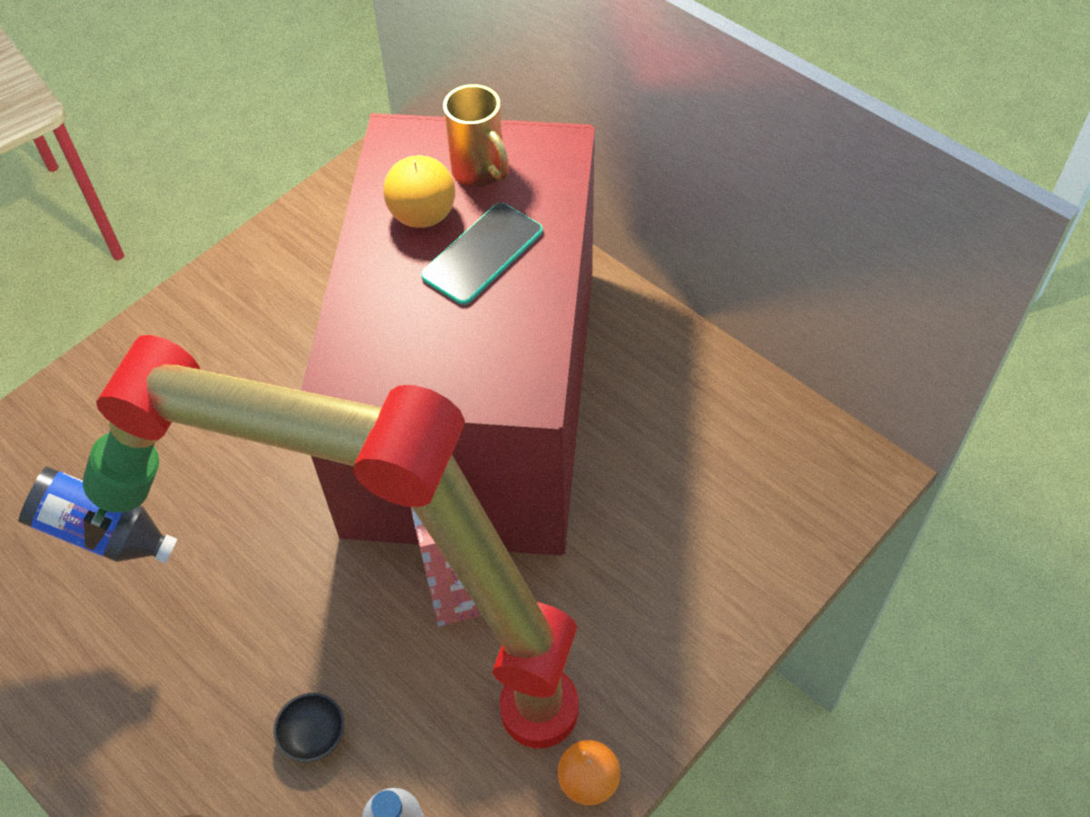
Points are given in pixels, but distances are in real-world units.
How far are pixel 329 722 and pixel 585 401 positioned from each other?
21.36 inches

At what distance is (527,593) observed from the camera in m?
1.184

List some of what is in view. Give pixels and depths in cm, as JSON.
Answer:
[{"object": "bottle", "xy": [67, 512], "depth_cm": 134.4}, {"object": "mug", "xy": [475, 140], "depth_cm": 143.4}]

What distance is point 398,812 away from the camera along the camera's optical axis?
1.220m

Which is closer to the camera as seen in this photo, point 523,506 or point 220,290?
point 523,506

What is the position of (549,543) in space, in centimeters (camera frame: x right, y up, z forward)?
(0.6, -16.7, 151.7)

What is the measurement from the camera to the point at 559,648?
125.6 centimetres

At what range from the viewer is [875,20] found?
3417 millimetres

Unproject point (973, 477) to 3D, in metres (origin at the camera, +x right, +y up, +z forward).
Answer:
(0.904, -0.147, 2.591)

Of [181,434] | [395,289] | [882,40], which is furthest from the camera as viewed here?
[882,40]

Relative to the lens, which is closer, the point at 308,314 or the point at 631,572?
the point at 631,572

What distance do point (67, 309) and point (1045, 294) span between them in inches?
90.46

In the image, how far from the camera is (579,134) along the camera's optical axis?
5.070 feet

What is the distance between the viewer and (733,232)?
1573 millimetres

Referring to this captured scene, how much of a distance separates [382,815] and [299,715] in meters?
0.247

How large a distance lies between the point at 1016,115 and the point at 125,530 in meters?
2.654

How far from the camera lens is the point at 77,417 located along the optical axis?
1676 millimetres

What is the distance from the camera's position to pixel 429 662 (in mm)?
1466
